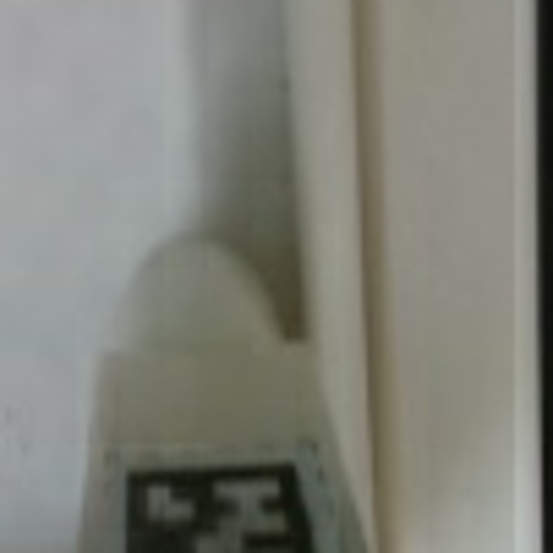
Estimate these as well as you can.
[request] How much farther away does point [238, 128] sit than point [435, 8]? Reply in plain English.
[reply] 1.0 in behind.
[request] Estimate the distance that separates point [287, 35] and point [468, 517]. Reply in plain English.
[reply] approx 2.0 in
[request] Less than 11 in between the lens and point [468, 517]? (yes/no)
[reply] Yes
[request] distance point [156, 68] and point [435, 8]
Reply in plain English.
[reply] That's roughly 1.8 in.
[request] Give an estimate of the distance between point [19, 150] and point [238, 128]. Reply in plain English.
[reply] About 1.4 in, straight-line.
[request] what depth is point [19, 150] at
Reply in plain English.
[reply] It's about 5.4 in away.
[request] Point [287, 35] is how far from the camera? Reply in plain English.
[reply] 5.5 in.
